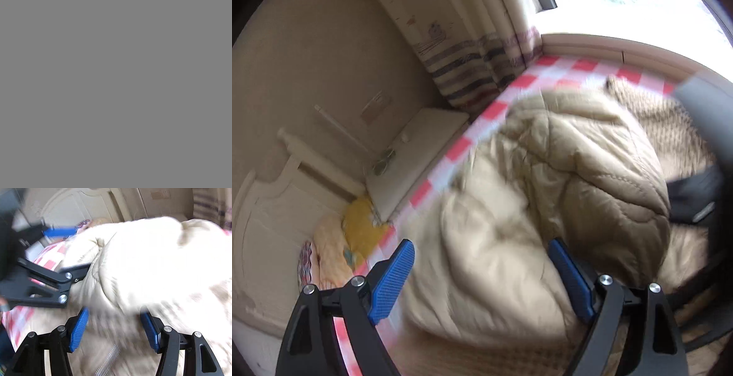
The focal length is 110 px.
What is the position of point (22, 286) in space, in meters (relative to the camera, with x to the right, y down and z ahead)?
(-0.081, 0.004, 0.068)

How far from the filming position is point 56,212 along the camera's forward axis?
1.100m

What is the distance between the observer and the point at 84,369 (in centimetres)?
11.2

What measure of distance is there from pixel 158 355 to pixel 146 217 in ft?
3.560

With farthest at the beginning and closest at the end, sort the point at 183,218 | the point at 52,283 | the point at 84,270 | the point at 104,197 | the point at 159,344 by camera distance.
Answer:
the point at 104,197 > the point at 183,218 > the point at 84,270 > the point at 52,283 > the point at 159,344

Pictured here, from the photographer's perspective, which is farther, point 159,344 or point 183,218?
point 183,218

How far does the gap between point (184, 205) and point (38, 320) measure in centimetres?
119.5

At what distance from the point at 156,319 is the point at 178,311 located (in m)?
0.034

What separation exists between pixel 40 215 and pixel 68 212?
661mm

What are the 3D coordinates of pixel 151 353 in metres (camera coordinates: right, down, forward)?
(0.043, 0.084, 0.103)

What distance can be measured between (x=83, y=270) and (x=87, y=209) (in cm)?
121.6

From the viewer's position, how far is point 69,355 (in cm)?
13.4

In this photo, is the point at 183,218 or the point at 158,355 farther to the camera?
the point at 183,218

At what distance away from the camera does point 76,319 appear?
8.9 centimetres

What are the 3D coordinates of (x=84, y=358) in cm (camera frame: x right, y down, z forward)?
(-4.6, 11.4, 12.6)

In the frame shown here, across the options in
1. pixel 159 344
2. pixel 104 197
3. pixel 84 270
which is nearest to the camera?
pixel 159 344

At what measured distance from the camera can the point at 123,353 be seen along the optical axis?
119mm

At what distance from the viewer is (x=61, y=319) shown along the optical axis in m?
0.191

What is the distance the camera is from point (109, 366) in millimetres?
110

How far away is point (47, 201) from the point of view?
39.46 inches

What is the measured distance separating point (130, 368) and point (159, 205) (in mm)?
1088

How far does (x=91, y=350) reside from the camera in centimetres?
13.5
